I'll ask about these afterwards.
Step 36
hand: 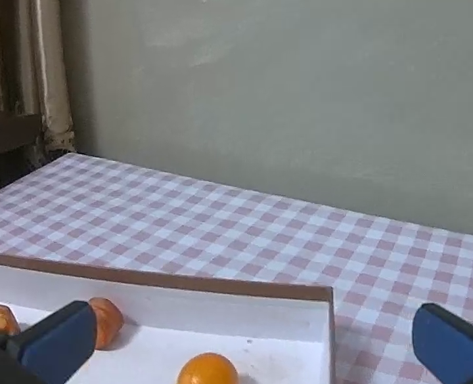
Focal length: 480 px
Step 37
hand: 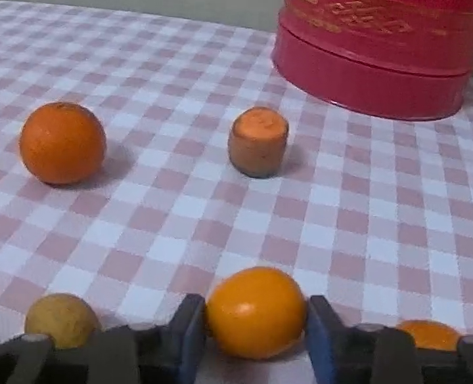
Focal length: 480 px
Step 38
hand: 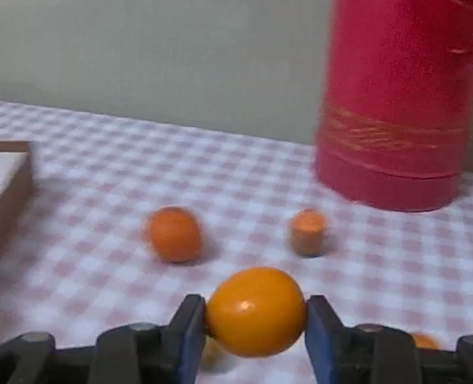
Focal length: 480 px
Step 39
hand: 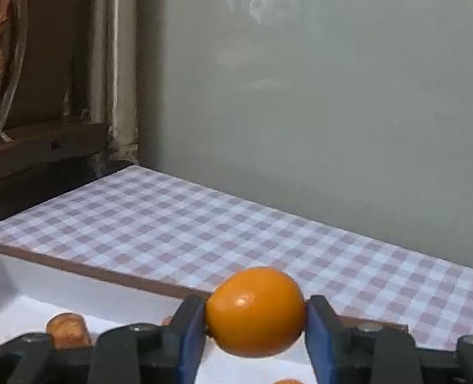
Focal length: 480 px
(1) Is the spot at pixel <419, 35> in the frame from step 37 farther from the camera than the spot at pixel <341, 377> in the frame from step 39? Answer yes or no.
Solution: yes
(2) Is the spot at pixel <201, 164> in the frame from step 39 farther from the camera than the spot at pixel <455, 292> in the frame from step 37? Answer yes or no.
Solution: yes
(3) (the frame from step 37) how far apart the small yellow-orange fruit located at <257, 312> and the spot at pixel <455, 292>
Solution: around 10.7 cm
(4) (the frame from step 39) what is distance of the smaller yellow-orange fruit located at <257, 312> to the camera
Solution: around 13.0 cm
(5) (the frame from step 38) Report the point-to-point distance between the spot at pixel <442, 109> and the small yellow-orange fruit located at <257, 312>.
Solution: around 32.1 cm
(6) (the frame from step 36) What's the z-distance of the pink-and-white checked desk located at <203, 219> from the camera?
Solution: around 48.6 cm
